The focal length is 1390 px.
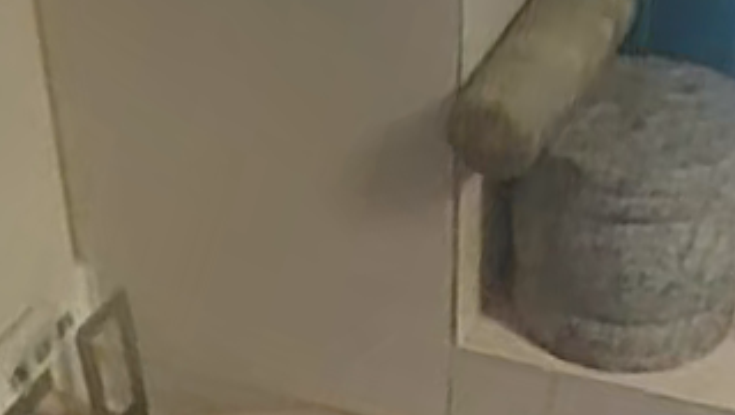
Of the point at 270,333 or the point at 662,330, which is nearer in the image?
the point at 662,330

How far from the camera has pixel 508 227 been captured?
1.892 feet

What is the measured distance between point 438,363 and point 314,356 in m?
0.063

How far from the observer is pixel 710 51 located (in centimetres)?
119.4

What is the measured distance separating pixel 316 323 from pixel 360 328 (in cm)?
2.2

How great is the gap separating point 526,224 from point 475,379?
91mm

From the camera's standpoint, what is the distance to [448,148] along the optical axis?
1.811ft

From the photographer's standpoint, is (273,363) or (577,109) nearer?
(577,109)

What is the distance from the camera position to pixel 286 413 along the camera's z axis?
0.667 metres

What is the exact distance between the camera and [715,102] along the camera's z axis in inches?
23.31

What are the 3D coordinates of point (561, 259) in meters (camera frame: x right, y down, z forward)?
(0.082, 0.022, 0.583)

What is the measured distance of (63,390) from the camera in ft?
2.291

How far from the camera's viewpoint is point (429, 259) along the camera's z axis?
1.978ft

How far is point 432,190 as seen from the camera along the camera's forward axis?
22.73 inches

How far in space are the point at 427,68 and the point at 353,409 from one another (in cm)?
16.7

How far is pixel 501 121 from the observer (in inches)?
21.26

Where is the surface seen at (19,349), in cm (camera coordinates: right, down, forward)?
(-15.8, 6.5, 65.1)

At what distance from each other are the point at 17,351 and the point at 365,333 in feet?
0.519

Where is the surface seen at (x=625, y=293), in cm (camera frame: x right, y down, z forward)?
(11.0, 3.7, 58.7)

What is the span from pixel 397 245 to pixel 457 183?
0.177 feet
